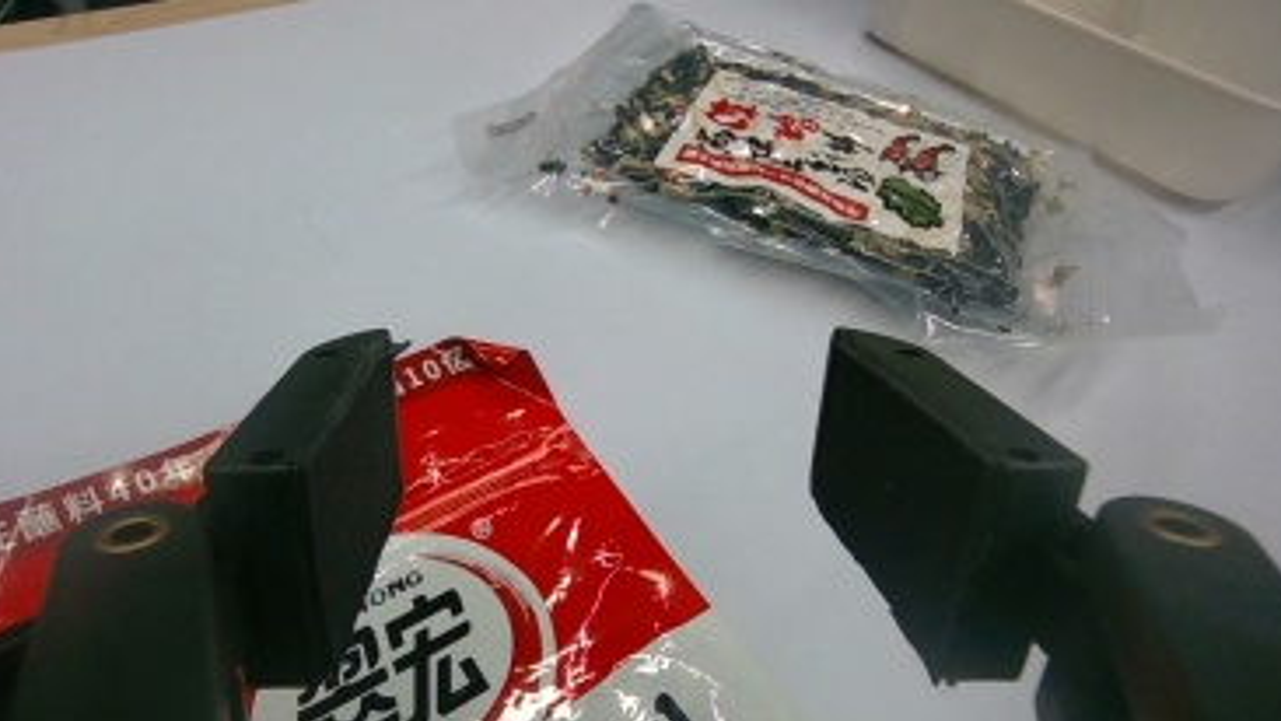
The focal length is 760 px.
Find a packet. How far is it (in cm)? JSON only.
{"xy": [691, 124], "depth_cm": 32.2}
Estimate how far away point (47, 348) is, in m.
0.225
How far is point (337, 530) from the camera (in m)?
0.084
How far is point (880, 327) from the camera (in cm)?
27.2
